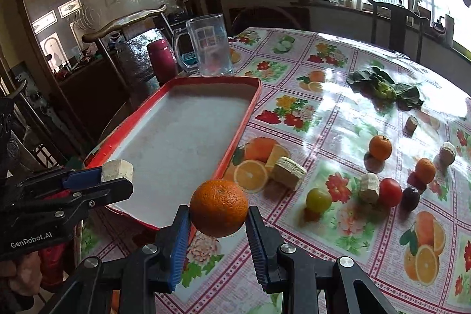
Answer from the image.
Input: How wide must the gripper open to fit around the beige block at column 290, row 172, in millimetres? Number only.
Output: 35
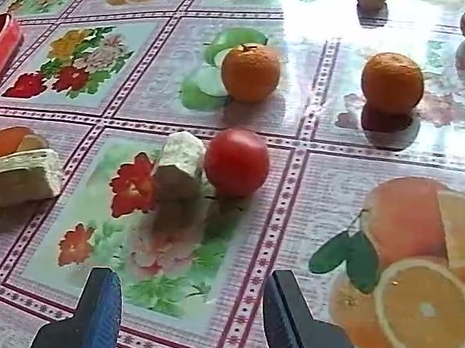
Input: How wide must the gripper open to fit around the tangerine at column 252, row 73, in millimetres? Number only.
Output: 33
